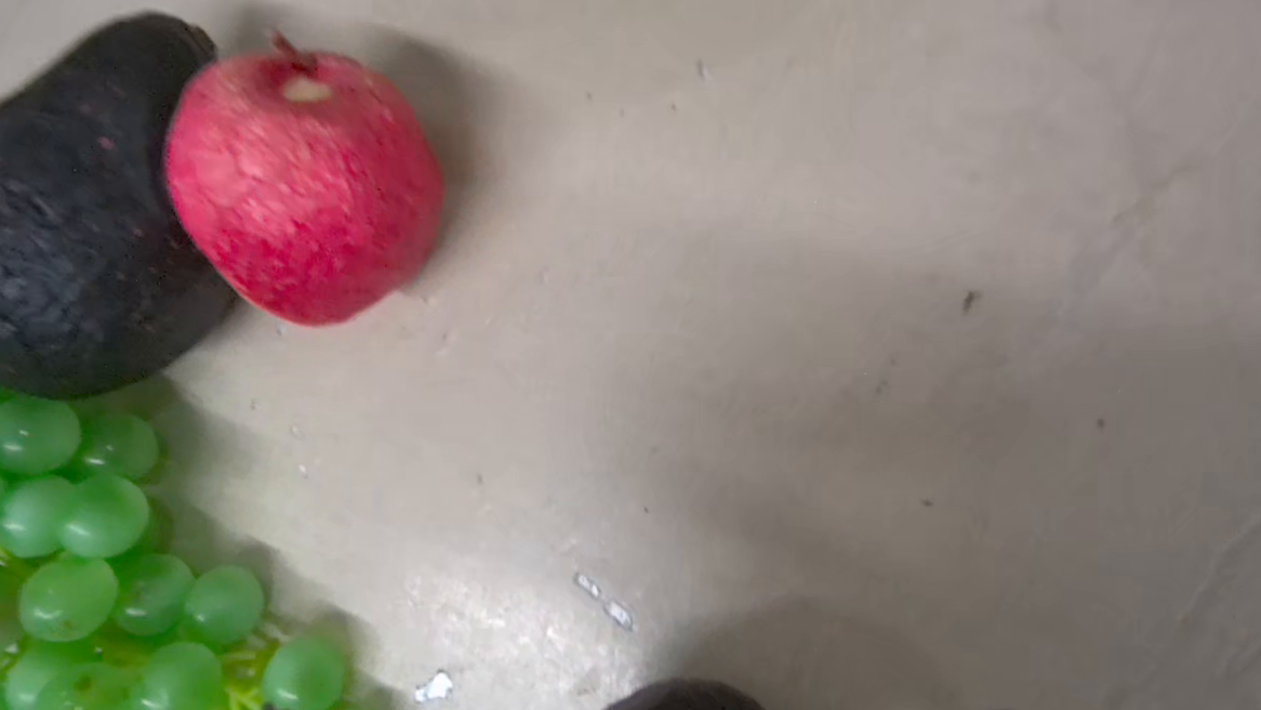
Prompt: Which side of the avocado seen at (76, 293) is the red apple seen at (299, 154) not on, right or left?
Response: left

Prompt: Which sits closer to the frame's right border: the avocado or the red apple?
Response: the red apple

Prompt: If each object's y is its pixel distance from the top edge of the image, which is farther from zero, the avocado or the red apple?
Response: the avocado

